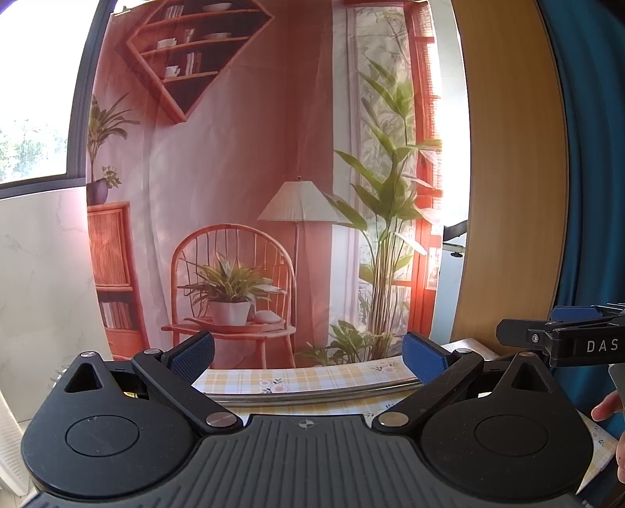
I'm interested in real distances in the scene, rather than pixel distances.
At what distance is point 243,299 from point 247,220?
0.270 metres

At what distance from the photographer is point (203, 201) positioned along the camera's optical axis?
898mm

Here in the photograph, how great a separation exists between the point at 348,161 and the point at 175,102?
634 millimetres

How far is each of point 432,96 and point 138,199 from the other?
3.645ft

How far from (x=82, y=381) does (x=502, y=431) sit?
0.400 ft

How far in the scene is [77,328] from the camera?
1.064m

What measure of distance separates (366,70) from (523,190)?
636 millimetres

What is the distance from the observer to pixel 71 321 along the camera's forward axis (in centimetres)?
105.5

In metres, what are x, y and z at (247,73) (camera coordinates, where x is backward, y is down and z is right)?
(-0.811, -0.629, -0.195)

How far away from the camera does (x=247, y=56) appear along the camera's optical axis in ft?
2.609

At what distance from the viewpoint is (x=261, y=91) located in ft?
2.715

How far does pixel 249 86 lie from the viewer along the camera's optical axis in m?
0.822

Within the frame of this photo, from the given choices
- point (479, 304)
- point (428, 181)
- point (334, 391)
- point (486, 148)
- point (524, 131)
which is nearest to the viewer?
point (334, 391)

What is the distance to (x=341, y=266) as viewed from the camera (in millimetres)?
971

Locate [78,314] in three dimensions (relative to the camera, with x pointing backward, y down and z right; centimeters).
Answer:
(-105.5, 24.5, -107.8)

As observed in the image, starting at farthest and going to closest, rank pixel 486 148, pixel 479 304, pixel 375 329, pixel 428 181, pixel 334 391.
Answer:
pixel 375 329, pixel 428 181, pixel 479 304, pixel 486 148, pixel 334 391

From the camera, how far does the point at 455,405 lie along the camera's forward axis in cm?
6.1

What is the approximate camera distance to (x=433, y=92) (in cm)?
85.2

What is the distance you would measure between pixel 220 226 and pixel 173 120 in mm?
413

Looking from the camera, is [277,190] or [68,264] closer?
[277,190]

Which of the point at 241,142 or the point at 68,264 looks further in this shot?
the point at 68,264

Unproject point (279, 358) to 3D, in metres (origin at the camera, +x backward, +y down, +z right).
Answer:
(-1.025, 0.351, -0.098)

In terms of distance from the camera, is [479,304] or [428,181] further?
[428,181]
